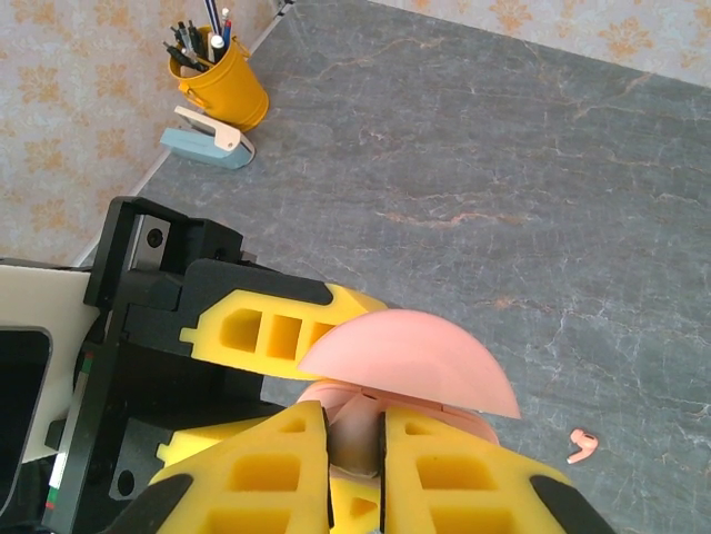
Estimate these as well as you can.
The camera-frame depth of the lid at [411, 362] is 8.6 centimeters.
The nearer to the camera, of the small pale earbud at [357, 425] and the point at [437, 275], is the small pale earbud at [357, 425].
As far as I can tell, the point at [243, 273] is 11.2 centimeters from the camera.
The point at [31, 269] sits 11.2 centimeters from the camera.
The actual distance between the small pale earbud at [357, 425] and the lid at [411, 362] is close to 1.8 centimeters.
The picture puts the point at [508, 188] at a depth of 51.2 centimeters.
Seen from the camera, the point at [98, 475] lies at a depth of 11.5 centimeters.
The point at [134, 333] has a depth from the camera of 11.5 centimeters.
